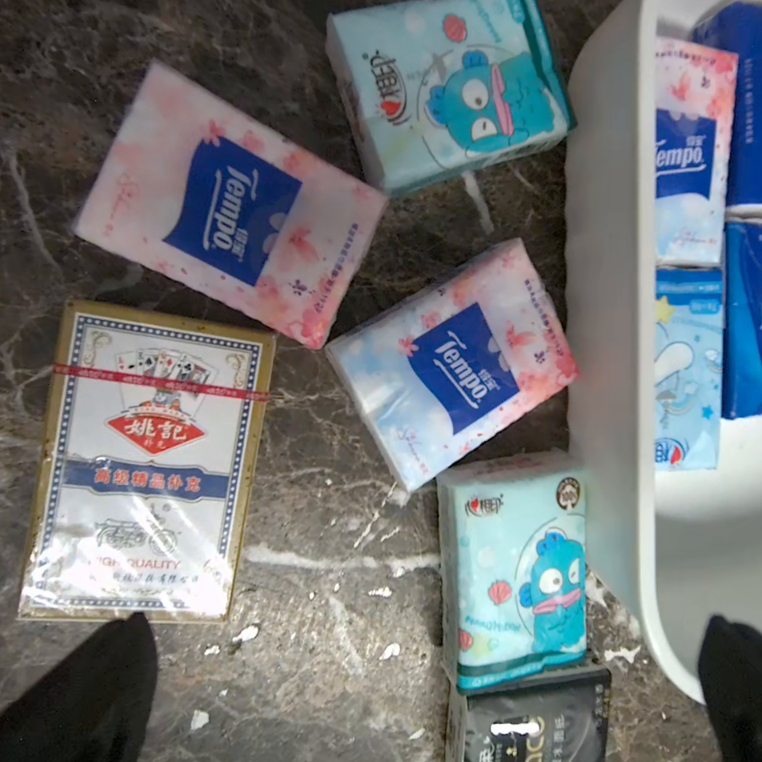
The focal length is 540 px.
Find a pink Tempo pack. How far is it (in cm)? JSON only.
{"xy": [215, 202], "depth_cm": 15.3}
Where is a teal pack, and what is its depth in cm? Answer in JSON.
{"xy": [455, 102], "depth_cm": 17.3}
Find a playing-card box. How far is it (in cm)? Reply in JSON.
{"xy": [157, 395], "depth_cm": 16.2}
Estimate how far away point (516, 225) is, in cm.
21.4
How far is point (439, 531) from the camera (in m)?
0.203
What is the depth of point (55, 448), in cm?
15.5
